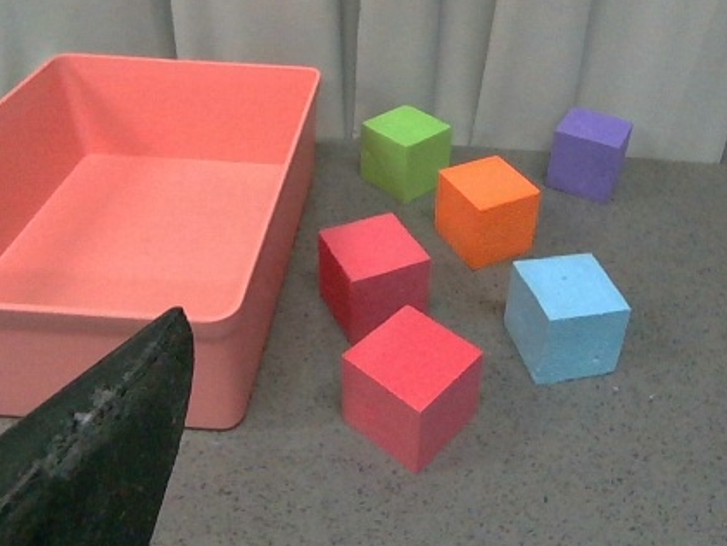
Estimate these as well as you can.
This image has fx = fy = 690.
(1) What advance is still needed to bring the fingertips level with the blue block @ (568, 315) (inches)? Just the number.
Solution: 10.3
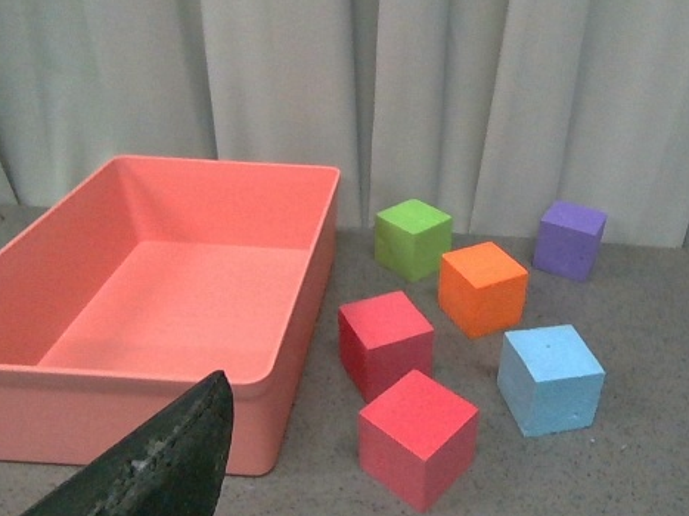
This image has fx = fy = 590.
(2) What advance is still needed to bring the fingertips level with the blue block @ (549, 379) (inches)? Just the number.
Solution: 10.3
